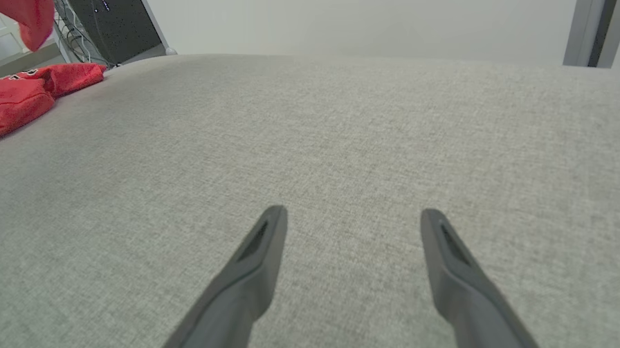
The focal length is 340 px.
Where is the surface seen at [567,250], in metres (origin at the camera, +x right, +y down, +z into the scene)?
(0.093, 0.027, 0.109)

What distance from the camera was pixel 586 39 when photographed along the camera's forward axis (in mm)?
435

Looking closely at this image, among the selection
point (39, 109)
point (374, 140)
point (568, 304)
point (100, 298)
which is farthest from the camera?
point (39, 109)

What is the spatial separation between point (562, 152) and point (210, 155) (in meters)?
0.20

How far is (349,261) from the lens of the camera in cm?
13.1

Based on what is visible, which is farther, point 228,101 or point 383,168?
point 228,101

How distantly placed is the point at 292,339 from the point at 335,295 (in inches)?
0.82

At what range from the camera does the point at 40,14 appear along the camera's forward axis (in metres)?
0.35

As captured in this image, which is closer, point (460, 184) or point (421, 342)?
point (421, 342)

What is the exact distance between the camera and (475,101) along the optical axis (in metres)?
0.21

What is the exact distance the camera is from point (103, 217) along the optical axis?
19.6 centimetres

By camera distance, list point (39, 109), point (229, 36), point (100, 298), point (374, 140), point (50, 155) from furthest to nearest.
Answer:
point (229, 36), point (39, 109), point (50, 155), point (374, 140), point (100, 298)

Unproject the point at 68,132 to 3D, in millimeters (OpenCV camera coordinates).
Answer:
(-205, -34, 317)

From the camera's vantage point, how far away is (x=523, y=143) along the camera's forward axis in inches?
6.35

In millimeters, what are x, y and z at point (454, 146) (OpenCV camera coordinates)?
(77, -15, 174)

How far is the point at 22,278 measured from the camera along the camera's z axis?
6.83 inches

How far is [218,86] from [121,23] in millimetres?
2028

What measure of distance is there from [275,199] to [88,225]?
104 mm

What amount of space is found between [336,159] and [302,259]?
7.0 centimetres

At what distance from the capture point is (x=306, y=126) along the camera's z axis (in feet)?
0.75

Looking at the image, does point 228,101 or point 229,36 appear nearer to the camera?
point 228,101

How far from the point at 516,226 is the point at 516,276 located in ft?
0.08

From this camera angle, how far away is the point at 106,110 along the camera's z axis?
0.35m
